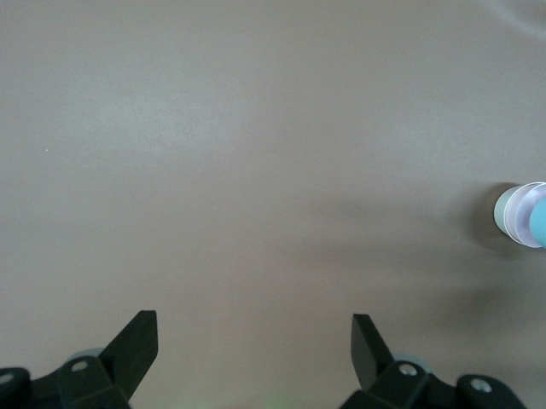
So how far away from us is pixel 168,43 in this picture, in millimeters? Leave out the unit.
584

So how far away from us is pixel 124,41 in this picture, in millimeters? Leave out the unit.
581

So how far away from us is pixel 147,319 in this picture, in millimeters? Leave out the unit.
142

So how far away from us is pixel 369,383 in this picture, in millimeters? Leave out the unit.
125

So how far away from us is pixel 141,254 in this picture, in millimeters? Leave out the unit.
635

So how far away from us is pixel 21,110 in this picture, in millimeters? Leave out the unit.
593

